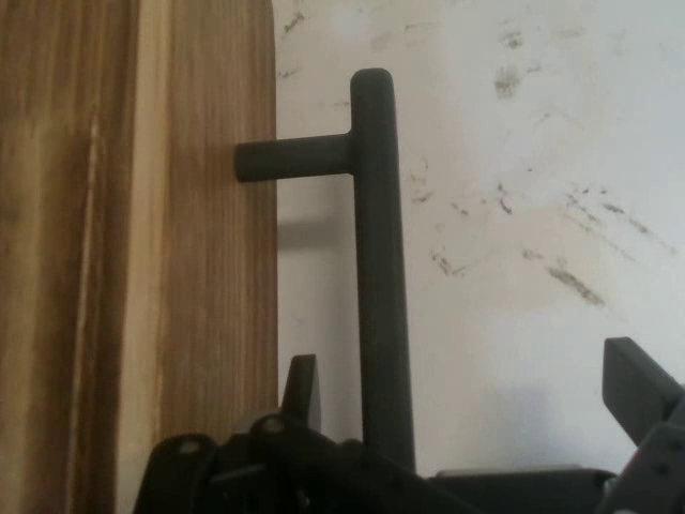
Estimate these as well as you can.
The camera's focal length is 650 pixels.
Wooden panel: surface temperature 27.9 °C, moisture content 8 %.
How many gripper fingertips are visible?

Two

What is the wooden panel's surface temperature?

27.9 °C

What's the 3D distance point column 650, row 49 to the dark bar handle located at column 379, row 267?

~16.3 cm

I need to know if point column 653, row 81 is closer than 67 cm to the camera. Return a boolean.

true

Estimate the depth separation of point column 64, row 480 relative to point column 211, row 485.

~2.3 cm

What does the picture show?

A dark bar handle mounted on a wooden surface, with black gripper fingers below it and a scuffed white surface behind.

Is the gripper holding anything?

It doesn't appear to be

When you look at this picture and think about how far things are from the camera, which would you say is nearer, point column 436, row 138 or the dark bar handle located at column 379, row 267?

the dark bar handle located at column 379, row 267

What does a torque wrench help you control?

It helps you tighten a bolt or nut to a specific torque.

